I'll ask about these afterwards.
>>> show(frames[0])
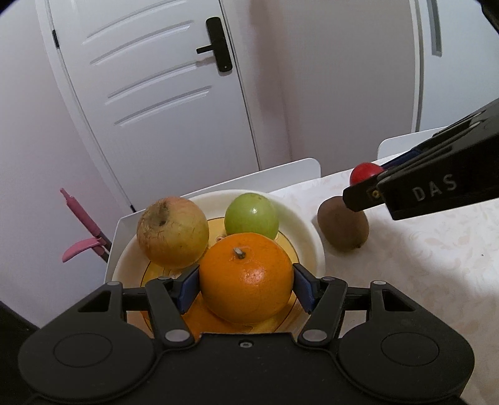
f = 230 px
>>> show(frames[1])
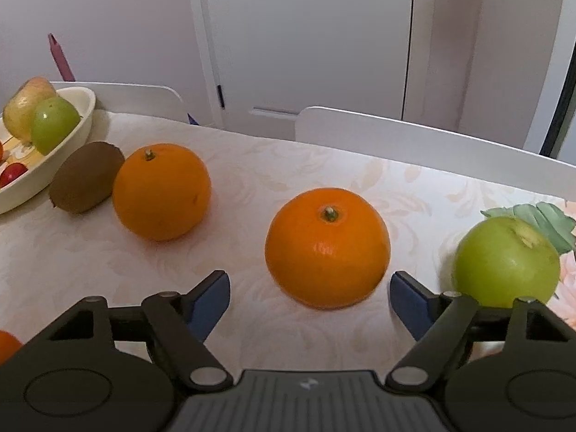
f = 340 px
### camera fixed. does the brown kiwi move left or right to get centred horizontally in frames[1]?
Right.

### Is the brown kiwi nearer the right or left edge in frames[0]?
Right.

